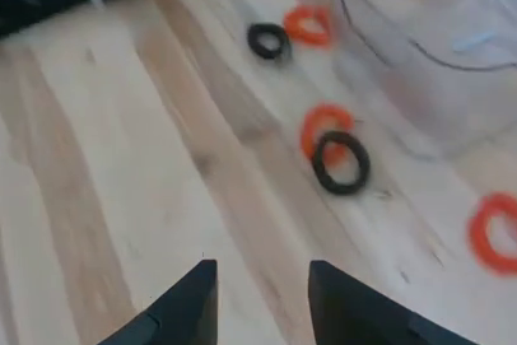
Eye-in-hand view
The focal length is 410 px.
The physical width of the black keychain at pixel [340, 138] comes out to 0.04 meters.
